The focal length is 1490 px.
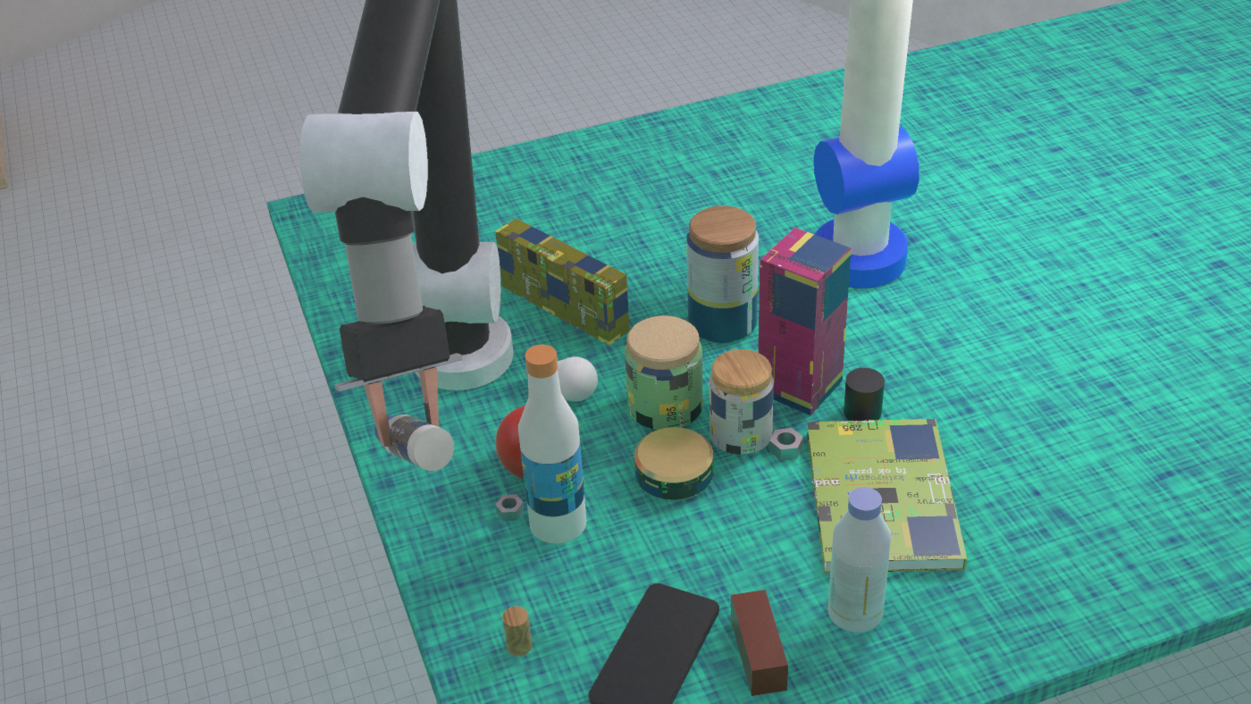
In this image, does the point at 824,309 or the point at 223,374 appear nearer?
the point at 824,309

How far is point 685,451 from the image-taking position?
1.589 m

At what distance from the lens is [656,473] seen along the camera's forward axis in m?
1.566

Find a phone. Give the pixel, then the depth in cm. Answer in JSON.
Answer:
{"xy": [656, 648], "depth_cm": 142.1}

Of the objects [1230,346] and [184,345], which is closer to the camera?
[1230,346]

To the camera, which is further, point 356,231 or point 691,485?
point 691,485

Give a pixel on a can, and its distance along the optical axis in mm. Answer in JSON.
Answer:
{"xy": [674, 464], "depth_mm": 1575}

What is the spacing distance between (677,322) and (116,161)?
254.8 cm

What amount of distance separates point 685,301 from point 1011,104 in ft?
2.166

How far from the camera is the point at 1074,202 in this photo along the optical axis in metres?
1.976

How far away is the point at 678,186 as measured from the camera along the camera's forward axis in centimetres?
204.5

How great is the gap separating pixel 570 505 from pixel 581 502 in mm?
18

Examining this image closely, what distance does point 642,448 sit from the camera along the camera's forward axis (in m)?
1.597

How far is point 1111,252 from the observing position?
1887 millimetres

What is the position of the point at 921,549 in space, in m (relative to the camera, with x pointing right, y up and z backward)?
(0.298, -0.199, -1.492)

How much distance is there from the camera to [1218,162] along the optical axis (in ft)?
6.676

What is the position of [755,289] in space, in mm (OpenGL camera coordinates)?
(153, 74, -1753)

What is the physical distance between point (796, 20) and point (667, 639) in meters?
3.047

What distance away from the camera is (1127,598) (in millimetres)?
1455
